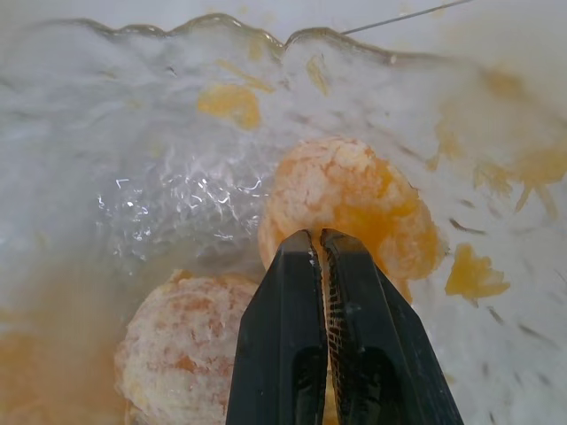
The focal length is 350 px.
[INFO] the yellow-orange peeled orange segment at 354,208 range from camera: 103 mm
[INFO] est. distance the spot at pixel 170,175 to the yellow-orange peeled orange segment at 354,208: 84 mm
[INFO] distance between the spot at pixel 218,209 and the spot at pixel 452,296: 94 mm
[INFO] greater camera distance (the spot at pixel 457,144, the spot at pixel 31,409): The spot at pixel 457,144
[INFO] true distance the spot at pixel 347,397 to the spot at pixel 502,293: 85 mm
[INFO] sensor-to-spot at pixel 502,293 distance: 119 mm
[INFO] closer one (the spot at pixel 452,296, the spot at pixel 347,397): The spot at pixel 347,397
[INFO] estimated depth of the spot at pixel 218,209: 143 mm
